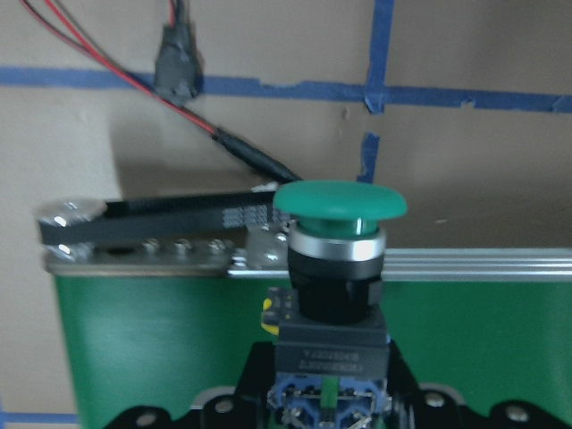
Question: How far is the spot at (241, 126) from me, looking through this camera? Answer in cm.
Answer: about 22.0 cm

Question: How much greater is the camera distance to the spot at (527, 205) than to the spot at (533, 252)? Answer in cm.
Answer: about 5.7 cm

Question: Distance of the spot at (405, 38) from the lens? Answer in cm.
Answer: about 20.9 cm

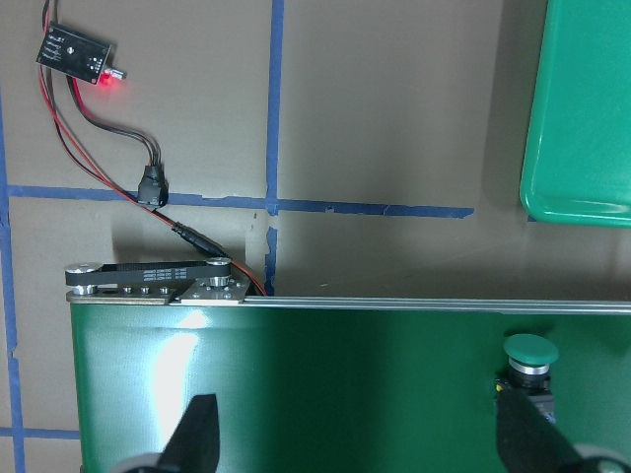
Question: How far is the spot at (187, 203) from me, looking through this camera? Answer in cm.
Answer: about 41.1 cm

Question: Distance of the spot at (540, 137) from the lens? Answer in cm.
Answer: about 38.7 cm

